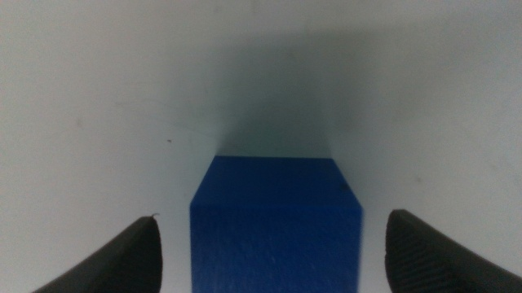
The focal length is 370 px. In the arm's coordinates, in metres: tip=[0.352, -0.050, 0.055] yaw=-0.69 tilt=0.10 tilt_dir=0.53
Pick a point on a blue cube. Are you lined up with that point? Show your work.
Blue cube: at (276, 221)
Spot straight below the gripper: (273, 242)
Error right in the picture ~ 0.001 m
Error up in the picture ~ 0.011 m
Picture right, in the arm's axes = (cos(yaw), sin(yaw)) = (cos(-0.69), sin(-0.69)) = (0.771, -0.637)
Picture up, in the arm's axes = (-sin(yaw), cos(yaw)) = (0.637, 0.771)
Move = error right * picture right + error up * picture up = 0.001 * (0.771, -0.637) + 0.011 * (0.637, 0.771) = (0.008, 0.008) m
Target = tip + move = (0.352, -0.050) + (0.008, 0.008) = (0.360, -0.042) m
Distance to move = sqrt(0.008**2 + 0.008**2) = 0.011 m
Lined up (within 0.02 m)? 0.011 < 0.02, so yes
